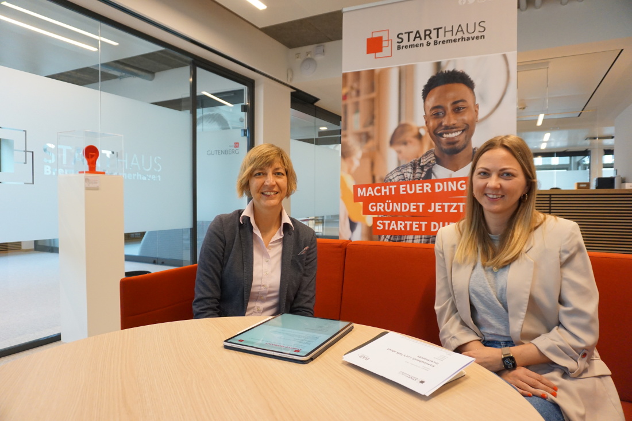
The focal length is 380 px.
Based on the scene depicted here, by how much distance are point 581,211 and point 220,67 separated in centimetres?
477

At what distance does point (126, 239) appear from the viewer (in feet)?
12.6

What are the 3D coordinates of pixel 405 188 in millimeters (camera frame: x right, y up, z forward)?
(746, 187, 3162)

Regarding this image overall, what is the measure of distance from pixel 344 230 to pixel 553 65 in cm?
446

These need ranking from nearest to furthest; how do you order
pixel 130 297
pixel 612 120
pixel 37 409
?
pixel 37 409, pixel 130 297, pixel 612 120

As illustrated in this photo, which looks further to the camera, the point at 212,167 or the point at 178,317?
the point at 212,167

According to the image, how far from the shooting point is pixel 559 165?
1276cm

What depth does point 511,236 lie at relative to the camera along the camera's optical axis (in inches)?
58.5

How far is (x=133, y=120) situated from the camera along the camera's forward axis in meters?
3.87

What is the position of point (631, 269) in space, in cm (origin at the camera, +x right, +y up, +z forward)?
(131, -25, 158)

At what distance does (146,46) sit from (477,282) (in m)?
4.19

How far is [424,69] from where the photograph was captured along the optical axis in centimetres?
314

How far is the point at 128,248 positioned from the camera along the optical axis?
393cm

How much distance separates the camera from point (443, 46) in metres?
3.08

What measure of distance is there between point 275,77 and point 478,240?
16.1 feet

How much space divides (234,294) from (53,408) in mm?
938

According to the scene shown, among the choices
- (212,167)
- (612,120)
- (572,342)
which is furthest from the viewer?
(612,120)

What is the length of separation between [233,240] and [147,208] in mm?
2719

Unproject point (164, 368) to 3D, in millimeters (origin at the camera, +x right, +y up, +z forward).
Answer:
(-373, -389, 934)

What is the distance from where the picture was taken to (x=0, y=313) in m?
2.96

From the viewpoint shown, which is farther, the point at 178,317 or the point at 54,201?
the point at 54,201

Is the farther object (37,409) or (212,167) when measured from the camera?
(212,167)

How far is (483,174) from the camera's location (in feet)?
5.03
